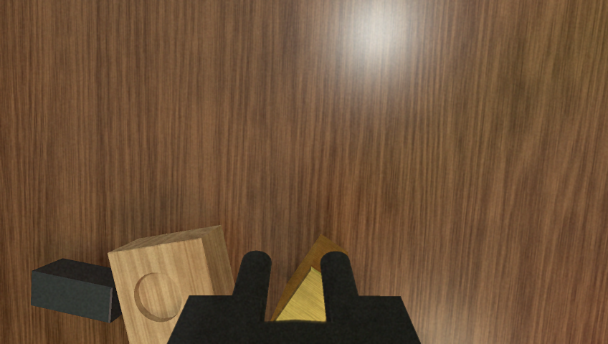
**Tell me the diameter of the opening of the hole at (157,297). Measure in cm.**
2.9 centimeters.

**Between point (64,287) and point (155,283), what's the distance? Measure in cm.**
6.2 centimeters.

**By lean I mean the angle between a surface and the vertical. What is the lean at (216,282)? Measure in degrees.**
0°.

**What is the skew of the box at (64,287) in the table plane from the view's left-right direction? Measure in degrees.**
7°.

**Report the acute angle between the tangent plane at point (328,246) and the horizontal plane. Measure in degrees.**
90°.

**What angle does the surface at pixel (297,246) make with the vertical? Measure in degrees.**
90°.

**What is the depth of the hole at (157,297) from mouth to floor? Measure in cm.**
0.4 centimeters.

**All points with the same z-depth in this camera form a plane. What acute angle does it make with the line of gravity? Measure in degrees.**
80°.

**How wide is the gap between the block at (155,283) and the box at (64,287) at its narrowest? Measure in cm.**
0.7 centimeters.

